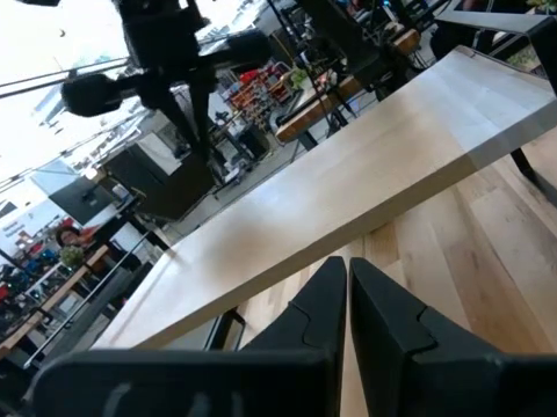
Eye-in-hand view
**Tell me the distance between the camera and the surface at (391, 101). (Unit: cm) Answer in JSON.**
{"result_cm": 34.7}

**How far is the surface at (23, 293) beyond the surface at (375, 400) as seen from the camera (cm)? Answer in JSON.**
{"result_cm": 281.9}

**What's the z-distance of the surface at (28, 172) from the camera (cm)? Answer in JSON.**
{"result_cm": 319.0}

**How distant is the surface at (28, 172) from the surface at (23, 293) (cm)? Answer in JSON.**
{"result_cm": 96.7}

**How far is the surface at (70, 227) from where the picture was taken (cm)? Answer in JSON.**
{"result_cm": 318.7}

